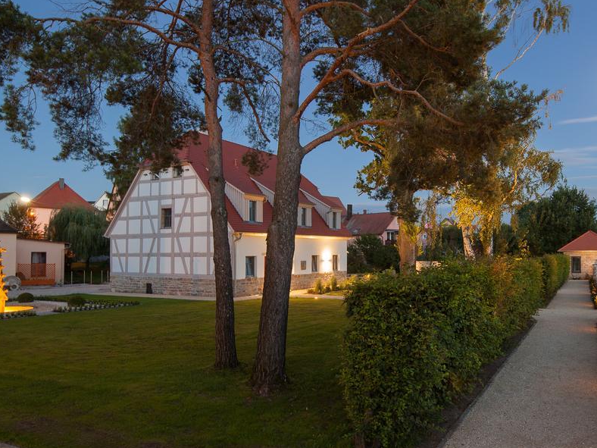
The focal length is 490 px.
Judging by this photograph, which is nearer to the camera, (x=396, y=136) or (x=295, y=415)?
(x=295, y=415)

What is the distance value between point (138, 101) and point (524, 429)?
902cm

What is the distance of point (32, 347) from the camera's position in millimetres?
12163

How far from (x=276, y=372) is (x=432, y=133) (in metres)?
4.41

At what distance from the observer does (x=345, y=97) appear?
376 inches

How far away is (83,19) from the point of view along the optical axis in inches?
341

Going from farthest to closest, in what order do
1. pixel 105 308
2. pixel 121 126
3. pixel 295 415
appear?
pixel 105 308, pixel 121 126, pixel 295 415

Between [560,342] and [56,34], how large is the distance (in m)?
11.7

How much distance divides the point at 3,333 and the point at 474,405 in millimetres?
12999

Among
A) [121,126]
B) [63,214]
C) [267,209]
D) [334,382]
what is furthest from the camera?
[63,214]

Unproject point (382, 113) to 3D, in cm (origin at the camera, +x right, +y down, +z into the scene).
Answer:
(183, -238, 1035)

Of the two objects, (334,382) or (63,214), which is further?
(63,214)

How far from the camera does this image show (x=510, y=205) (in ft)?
75.4

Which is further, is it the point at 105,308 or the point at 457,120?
the point at 105,308

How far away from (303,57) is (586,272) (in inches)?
1270

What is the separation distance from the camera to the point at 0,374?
9.58m

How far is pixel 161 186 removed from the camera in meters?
25.2

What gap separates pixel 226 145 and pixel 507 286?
1987 cm

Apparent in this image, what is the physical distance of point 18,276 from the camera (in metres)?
32.3

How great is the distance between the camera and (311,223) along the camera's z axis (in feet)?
90.4

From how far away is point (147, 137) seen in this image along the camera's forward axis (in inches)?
408

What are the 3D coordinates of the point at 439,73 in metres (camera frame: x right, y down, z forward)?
(2.34, -2.51, 7.88)

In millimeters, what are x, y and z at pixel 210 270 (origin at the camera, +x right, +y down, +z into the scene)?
(-3897, 2110, 23053)
